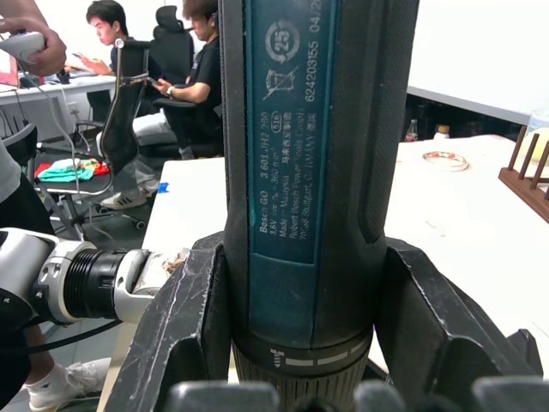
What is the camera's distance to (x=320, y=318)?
72 millimetres

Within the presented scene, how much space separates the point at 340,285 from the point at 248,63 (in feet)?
0.15

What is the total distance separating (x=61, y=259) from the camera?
0.917ft

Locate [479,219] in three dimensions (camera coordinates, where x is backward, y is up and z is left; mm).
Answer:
(-480, -23, -293)

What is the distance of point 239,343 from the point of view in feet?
0.27

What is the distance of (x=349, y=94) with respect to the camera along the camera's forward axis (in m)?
0.06

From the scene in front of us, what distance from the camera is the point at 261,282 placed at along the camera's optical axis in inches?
2.78

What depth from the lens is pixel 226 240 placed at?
0.242ft

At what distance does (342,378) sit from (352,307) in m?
0.02

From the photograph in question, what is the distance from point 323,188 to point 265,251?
1.8 centimetres

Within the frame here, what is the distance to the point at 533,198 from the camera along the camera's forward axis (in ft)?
1.66

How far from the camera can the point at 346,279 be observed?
6.9 centimetres

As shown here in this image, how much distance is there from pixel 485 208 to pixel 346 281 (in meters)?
0.53

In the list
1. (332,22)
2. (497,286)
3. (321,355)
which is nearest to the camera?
(332,22)

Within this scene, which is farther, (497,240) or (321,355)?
(497,240)

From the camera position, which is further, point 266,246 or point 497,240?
point 497,240

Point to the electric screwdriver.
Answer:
(317, 172)

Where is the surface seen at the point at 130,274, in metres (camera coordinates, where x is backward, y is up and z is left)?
(-0.277, -0.059, 0.120)
